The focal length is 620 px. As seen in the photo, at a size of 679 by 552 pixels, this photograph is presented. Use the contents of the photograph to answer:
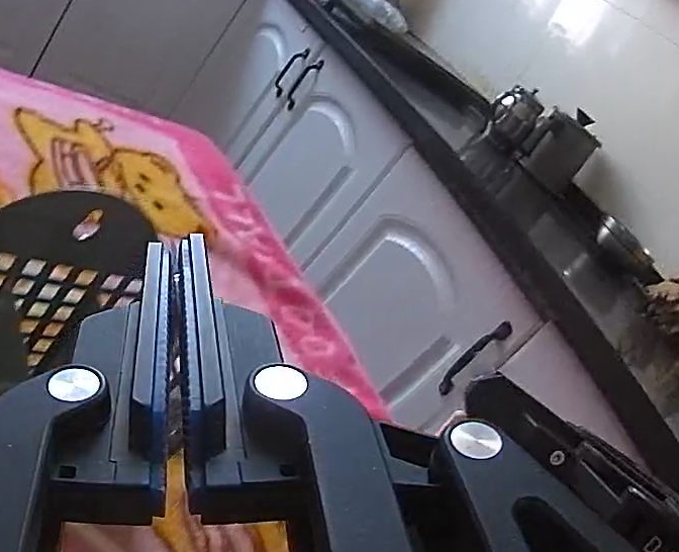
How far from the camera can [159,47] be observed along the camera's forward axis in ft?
4.975

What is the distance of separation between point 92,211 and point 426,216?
0.695 metres

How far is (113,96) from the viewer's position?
1576mm

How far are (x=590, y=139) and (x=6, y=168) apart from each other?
3.746ft

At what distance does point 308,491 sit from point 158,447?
2.1cm

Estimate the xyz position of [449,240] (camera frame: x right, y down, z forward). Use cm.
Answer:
(15.5, -4.5, 87.7)

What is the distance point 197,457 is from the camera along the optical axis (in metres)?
0.079

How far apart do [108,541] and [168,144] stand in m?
0.512

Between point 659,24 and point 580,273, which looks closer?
point 580,273

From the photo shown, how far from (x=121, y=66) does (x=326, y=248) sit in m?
0.871

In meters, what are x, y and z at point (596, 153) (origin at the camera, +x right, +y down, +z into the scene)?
(0.596, -0.236, 1.322)

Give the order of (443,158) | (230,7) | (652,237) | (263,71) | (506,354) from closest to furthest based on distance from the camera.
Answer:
(506,354)
(443,158)
(652,237)
(263,71)
(230,7)

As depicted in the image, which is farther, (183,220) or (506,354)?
(506,354)

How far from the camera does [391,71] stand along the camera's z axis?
1.124m

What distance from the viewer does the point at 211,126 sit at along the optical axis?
1.489m

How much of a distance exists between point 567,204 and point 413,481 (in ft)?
4.175

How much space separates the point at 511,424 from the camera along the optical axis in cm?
20.6

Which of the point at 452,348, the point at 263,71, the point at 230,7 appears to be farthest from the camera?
the point at 230,7

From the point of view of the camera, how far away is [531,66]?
59.10 inches

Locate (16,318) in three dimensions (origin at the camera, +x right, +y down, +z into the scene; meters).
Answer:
(-0.143, 0.025, 0.258)

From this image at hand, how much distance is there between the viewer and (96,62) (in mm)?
1482

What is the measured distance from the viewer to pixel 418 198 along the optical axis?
939 millimetres

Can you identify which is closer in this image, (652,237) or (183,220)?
(183,220)
